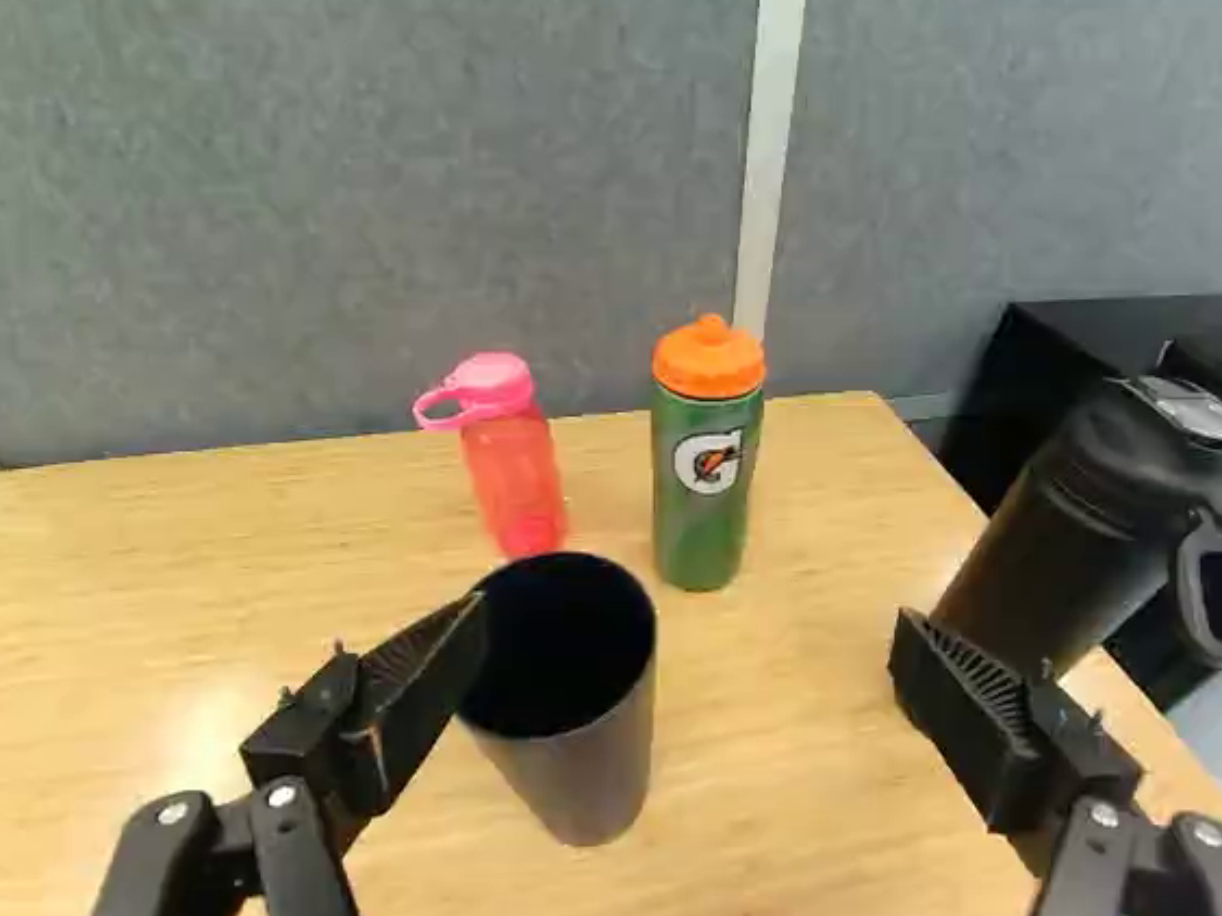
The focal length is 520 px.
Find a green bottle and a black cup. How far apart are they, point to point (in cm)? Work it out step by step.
Green bottle: at (708, 363), depth ≈ 30.7 cm
Black cup: at (561, 704), depth ≈ 30.4 cm
Difference across the image ≈ 21.9 cm
Depth difference = 30.7 − 30.4 = 0.3 cm
Distance = √(difference across the image² + depth difference²) = √(21.9² + 0.3²) = 21.9 cm
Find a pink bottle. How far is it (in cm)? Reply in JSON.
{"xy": [506, 439], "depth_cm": 37.3}
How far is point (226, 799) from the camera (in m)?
0.308
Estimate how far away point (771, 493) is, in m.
0.533
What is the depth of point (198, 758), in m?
0.324
